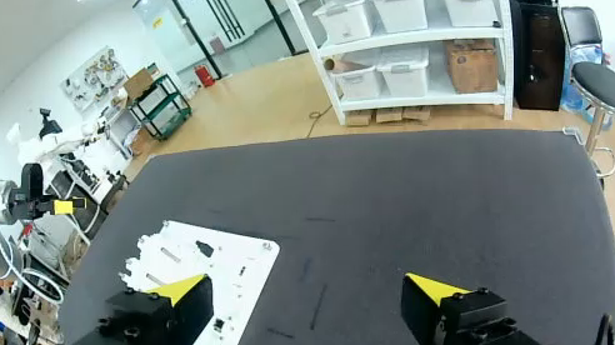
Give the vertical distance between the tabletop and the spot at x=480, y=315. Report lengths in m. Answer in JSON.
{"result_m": 0.196}
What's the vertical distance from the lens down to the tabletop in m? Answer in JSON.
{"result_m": 0.283}
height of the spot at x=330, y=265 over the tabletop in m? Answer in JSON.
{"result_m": 0.000}
